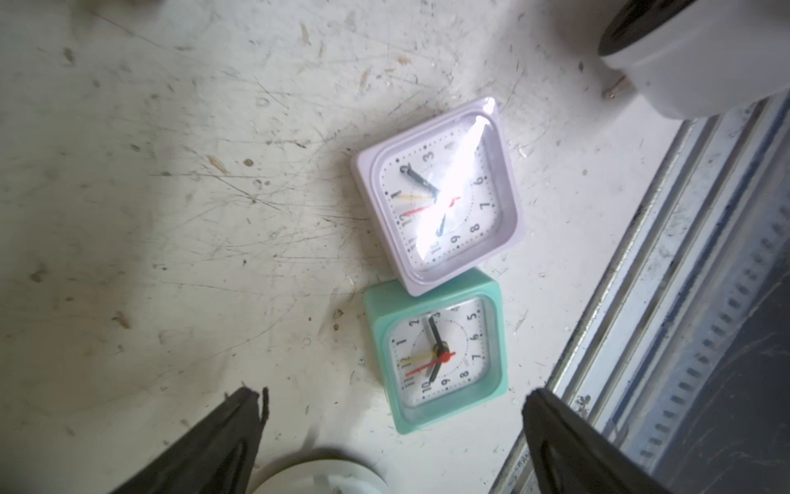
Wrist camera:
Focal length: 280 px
Question: Reading the picture downward from its upper edge, which comes last, the lilac square clock near (434,179) or the mint clock near (437,335)?
Answer: The mint clock.

Question: Viewing this photo on a small screen that starts at the top and scrolls down, which of the lilac square clock near (434,179) or the mint clock near (437,335) comes into view first?
Answer: The lilac square clock.

